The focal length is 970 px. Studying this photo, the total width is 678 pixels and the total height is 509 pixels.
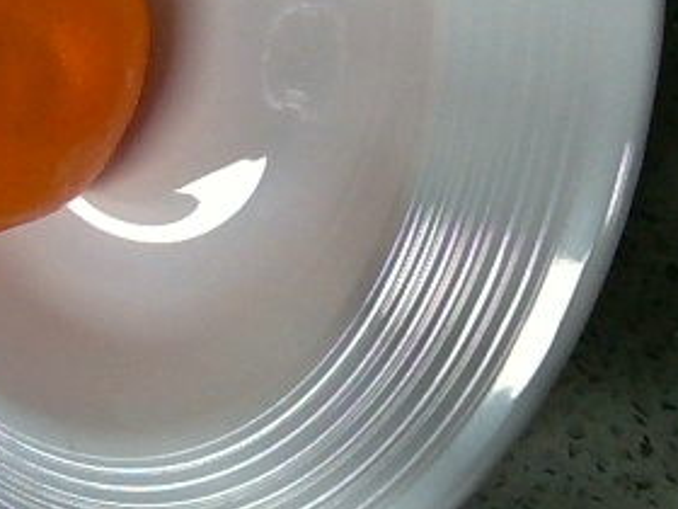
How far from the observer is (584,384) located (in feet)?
0.527

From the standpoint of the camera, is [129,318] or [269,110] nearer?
[269,110]

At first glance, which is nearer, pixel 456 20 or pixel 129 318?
pixel 456 20

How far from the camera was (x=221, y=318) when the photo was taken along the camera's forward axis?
180mm

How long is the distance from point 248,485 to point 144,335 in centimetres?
4.2

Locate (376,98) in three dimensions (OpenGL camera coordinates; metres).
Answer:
(0.006, 0.026, -0.157)

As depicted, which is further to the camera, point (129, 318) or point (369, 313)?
point (129, 318)

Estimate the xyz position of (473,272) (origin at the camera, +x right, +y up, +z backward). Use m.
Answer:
(0.018, -0.002, -0.130)

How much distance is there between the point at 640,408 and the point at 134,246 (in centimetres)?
9.9

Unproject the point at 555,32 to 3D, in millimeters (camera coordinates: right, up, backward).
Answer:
(26, 27, -116)

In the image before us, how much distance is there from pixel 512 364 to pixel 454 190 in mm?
24

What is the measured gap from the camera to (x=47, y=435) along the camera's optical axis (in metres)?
0.192

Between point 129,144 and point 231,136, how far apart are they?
0.026 meters

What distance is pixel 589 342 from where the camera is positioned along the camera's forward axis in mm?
158

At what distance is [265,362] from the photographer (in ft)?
0.551

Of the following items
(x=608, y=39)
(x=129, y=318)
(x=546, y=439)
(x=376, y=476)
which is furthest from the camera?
(x=129, y=318)

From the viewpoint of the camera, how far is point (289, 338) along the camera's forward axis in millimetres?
166

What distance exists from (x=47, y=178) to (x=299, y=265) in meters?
0.047

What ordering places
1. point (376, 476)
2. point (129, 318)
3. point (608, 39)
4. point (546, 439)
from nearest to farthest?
1. point (608, 39)
2. point (376, 476)
3. point (546, 439)
4. point (129, 318)

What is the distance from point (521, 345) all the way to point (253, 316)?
6.3cm

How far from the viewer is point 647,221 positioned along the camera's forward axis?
0.149m

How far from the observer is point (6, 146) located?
6.08 inches

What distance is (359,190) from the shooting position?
0.531 feet
